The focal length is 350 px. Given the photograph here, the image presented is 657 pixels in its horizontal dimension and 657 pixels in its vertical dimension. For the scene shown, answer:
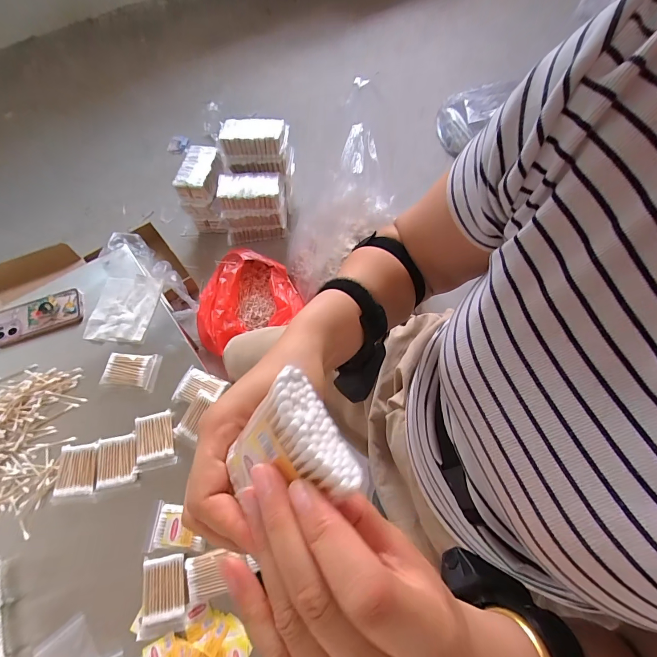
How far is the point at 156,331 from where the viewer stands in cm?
67.3

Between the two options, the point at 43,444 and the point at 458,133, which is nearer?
the point at 43,444

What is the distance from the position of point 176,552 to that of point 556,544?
503 mm

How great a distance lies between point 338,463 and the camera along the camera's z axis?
0.14 metres

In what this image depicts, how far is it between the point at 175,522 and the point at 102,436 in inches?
7.52

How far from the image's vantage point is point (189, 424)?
1.904ft

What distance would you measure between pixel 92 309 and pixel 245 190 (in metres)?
0.63

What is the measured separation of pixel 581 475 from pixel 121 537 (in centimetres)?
67.2

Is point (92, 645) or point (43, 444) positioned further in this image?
point (43, 444)

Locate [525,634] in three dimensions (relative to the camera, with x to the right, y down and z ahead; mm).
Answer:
(117, 182, 210)

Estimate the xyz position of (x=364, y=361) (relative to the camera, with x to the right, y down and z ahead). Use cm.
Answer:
(3.3, 3.0, 32.7)

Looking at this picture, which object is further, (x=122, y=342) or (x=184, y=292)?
(x=184, y=292)

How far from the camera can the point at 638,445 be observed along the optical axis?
0.18 meters

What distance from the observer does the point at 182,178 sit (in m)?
1.16

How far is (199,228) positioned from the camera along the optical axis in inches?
51.32

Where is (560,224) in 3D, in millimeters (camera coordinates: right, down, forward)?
(129, -58, 197)

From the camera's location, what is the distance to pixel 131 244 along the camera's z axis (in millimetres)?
1118

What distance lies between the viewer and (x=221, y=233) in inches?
51.12

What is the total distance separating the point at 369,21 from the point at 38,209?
5.323 feet

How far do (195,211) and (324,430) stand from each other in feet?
4.16

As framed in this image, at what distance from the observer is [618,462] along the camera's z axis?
7.15 inches

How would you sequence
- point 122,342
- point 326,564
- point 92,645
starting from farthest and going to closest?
point 122,342 > point 92,645 > point 326,564

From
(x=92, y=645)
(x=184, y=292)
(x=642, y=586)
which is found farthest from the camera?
(x=184, y=292)
